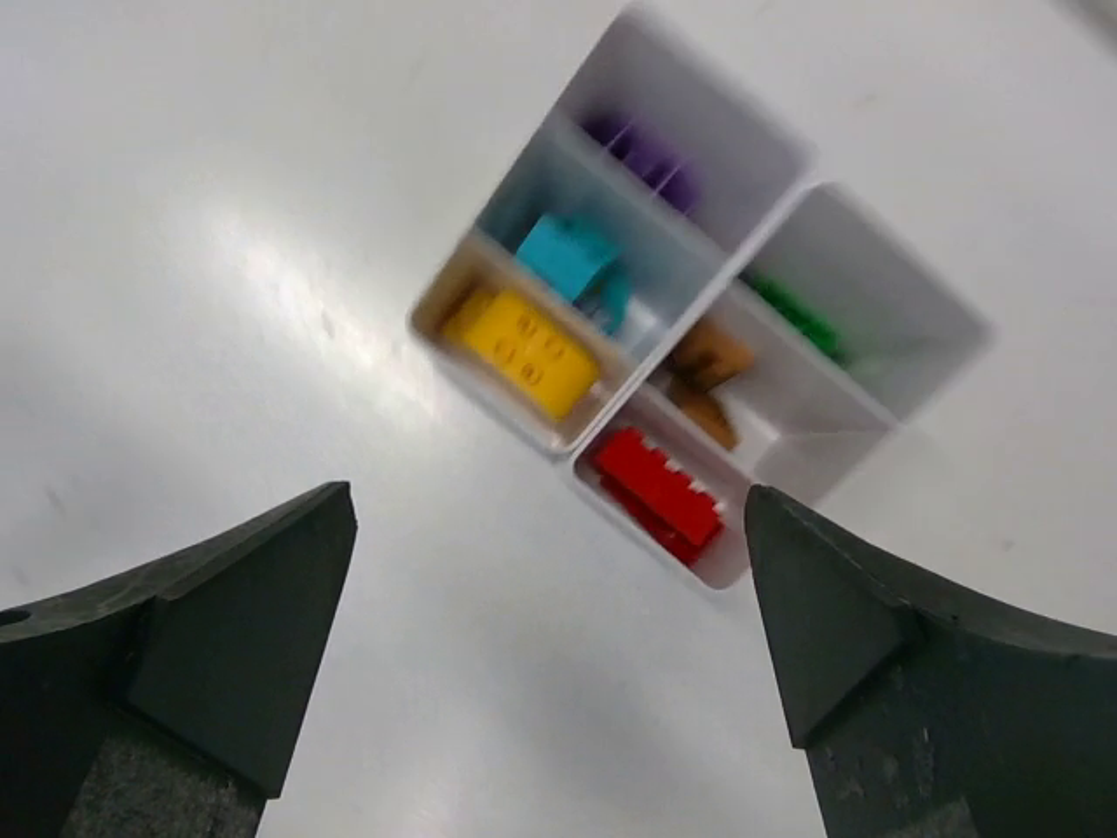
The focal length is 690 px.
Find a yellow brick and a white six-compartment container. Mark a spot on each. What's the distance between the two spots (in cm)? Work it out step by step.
Yellow brick: at (510, 336), depth: about 30.1 cm
White six-compartment container: at (808, 414), depth: about 32.5 cm
Gap in the image plane: about 14.4 cm
Depth gap = 32.5 - 30.1 = 2.4 cm
Total distance = sqrt(gap in the image plane^2 + depth gap^2) = sqrt(14.4^2 + 2.4^2) = 14.6 cm
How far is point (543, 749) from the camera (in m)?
0.356
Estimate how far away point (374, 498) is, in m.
0.352
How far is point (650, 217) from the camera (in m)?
0.282
